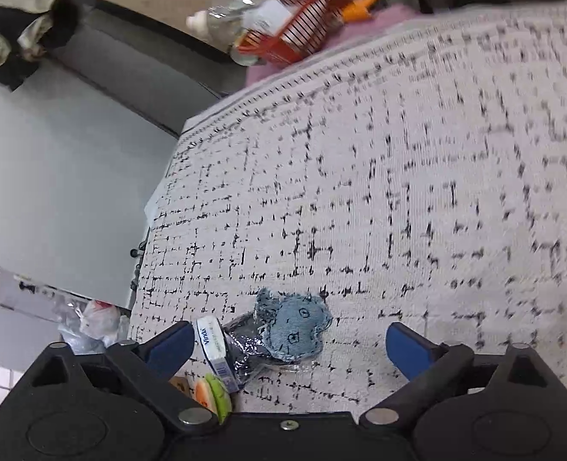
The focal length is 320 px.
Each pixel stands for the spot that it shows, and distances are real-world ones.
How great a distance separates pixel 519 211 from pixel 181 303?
40.3 cm

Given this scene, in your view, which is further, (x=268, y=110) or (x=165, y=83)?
(x=165, y=83)

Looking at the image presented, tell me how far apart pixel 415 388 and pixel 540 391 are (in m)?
0.032

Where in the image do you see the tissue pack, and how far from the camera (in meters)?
[214, 346], 0.263 meters

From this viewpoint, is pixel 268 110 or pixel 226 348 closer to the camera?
pixel 226 348

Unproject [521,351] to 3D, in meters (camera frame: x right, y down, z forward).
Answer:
(0.071, 0.035, 0.070)

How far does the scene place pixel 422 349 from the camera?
92 mm

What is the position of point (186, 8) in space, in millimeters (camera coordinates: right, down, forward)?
(-223, -511, 575)

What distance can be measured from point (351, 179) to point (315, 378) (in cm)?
18.5

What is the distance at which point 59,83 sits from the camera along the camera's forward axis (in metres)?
1.083

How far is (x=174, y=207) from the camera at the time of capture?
19.77 inches

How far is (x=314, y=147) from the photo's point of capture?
35.1cm

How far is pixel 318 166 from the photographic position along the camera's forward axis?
0.339 metres

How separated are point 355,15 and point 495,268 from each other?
419 millimetres

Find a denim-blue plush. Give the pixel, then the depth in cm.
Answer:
(293, 329), 25.2 cm

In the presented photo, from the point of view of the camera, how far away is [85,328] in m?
1.197

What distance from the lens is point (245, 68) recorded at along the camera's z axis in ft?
2.120

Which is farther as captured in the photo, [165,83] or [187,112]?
[187,112]

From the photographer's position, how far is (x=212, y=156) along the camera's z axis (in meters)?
0.478
